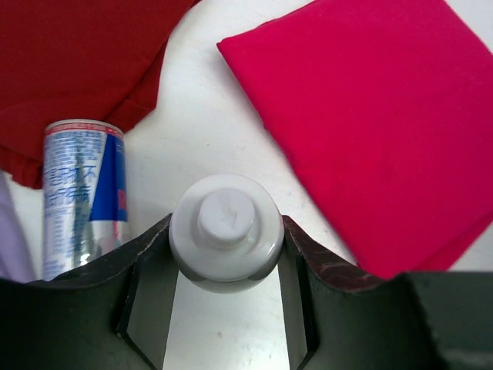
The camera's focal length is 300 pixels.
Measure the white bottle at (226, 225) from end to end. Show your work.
Actual size ~ 4.6 cm
Edge pixels: (226, 174), (226, 291)
Apparent size = 291 - 174 = 117 px
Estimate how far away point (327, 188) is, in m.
0.240
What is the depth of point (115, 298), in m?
0.067
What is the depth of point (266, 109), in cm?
24.4
